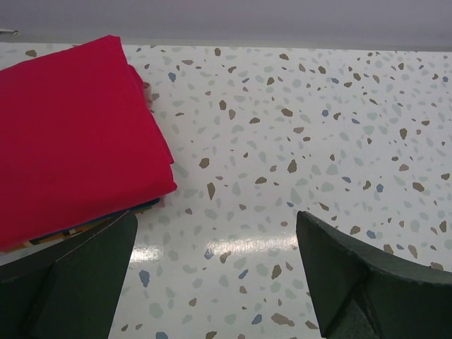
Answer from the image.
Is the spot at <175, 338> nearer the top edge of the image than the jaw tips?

no

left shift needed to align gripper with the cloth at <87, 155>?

yes

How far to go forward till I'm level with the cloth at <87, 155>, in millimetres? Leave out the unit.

129

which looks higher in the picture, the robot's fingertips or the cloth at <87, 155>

the cloth at <87, 155>

